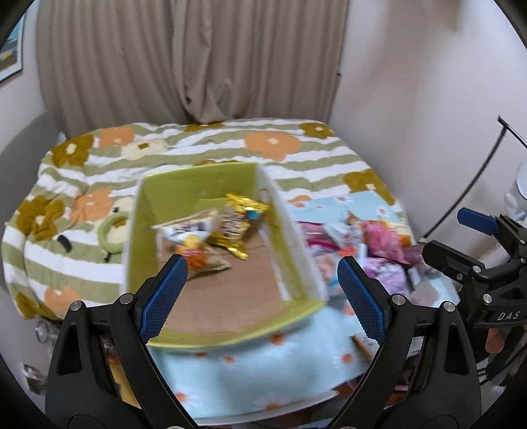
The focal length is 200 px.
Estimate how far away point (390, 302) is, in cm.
6.7
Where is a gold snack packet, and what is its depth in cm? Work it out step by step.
Location: (237, 221)
Edge pixels: (227, 249), (248, 198)
Apparent size = √((248 - 227)² + (249 - 198)²) = 55 px
True size ≈ 11.1 cm
Depth = focal length · true size / apparent size = 200 · 11.1 / 55 = 40.4 cm
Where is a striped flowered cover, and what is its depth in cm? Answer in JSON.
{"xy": [273, 145], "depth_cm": 100.9}
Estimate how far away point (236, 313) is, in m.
0.305
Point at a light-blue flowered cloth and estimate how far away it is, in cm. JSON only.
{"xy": [250, 373], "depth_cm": 23.7}
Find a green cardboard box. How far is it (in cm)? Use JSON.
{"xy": [194, 184], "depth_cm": 39.7}
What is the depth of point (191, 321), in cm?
28.1
